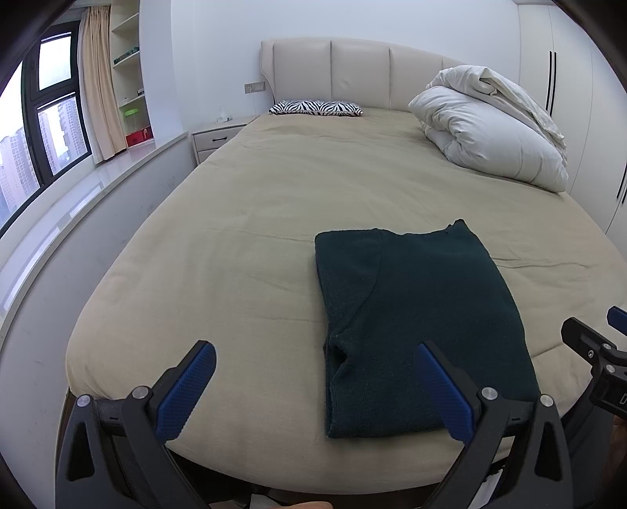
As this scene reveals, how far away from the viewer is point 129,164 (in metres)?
1.155

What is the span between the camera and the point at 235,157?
627mm

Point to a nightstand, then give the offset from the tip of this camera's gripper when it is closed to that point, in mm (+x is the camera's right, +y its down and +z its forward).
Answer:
(216,137), offset (-836, -1194, 1612)

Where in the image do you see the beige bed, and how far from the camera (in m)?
(274, 204), 0.432 m

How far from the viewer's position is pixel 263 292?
0.281 metres

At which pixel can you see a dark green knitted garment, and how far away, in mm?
[415, 321], 215 mm

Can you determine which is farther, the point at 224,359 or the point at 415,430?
the point at 224,359

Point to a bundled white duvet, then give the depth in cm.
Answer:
(490, 129), 50.8 cm

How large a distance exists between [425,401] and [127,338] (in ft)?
1.070

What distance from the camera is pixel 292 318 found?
25.4 centimetres

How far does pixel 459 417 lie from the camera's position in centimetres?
6.0

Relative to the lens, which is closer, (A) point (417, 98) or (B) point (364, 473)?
(B) point (364, 473)

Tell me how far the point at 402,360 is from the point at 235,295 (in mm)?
198

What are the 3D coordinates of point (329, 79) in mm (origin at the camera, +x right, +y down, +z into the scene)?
(139, -1567, 1509)

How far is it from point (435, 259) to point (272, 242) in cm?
22.7

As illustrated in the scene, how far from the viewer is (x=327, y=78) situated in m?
1.510

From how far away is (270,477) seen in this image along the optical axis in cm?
13.7

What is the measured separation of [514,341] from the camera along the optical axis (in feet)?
0.602

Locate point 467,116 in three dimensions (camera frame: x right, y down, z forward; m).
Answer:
(0.506, -0.508, 0.546)

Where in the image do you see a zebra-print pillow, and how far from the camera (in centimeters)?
(316, 108), 136.5 centimeters

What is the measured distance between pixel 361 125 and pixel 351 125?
6.7cm

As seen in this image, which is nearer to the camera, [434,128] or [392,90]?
[434,128]
